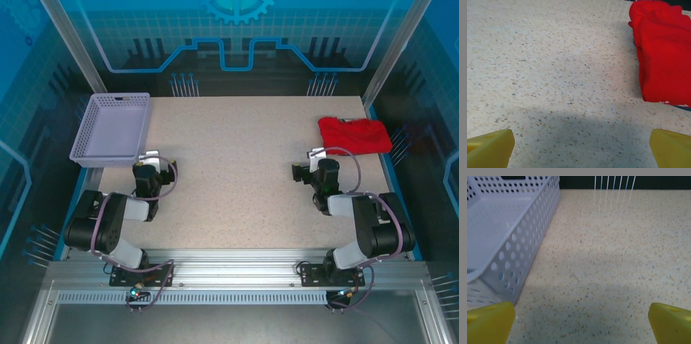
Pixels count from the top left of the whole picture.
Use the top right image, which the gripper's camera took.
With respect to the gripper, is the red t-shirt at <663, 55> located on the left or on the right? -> right
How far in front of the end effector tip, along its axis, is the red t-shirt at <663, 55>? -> approximately 0.081 meters
